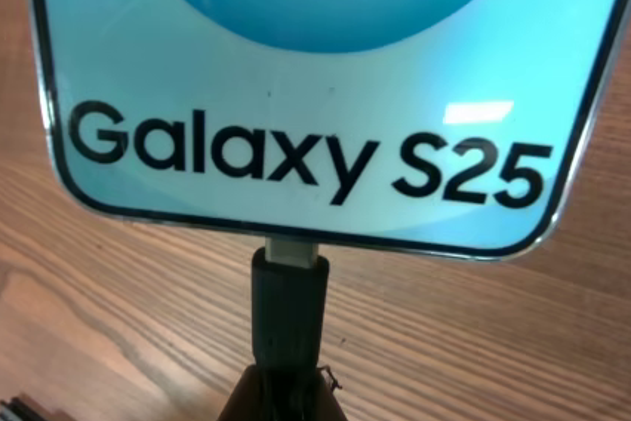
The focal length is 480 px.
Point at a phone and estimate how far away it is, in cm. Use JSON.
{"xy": [334, 94], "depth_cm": 5.9}
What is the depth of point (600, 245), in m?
0.263
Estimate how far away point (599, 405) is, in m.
0.255
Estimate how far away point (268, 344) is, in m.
0.087
